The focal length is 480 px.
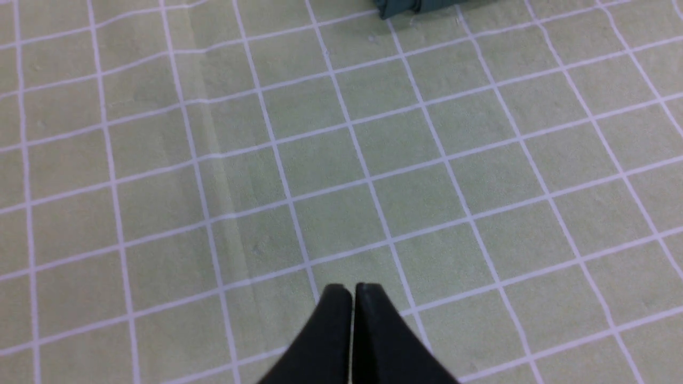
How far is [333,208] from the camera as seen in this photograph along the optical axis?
0.893 ft

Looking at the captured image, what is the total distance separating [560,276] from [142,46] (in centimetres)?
28.7

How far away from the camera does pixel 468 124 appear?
0.965ft

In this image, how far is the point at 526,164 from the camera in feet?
0.93

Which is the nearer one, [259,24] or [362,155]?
[362,155]

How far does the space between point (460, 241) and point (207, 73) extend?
0.19 meters

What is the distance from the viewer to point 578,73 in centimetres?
31.0

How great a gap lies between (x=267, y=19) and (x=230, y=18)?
2.4 centimetres

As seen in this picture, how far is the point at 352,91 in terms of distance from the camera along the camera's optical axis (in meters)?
0.30

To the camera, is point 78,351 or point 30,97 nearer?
point 78,351

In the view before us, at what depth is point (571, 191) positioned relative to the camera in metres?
0.28

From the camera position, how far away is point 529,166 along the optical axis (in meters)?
0.28

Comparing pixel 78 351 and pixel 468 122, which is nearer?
pixel 78 351

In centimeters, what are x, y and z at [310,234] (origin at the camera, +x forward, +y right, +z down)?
(26.6, -1.8, 2.0)

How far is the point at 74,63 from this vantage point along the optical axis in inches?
12.06

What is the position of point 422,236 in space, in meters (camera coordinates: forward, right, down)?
(0.267, 0.044, 0.021)

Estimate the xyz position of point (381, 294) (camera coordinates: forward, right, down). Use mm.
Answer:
(108, 9, 22)

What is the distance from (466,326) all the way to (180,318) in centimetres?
14.7

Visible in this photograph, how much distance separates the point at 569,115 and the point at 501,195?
0.07 m

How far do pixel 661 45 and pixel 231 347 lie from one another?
0.33 meters

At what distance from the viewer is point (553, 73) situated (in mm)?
309
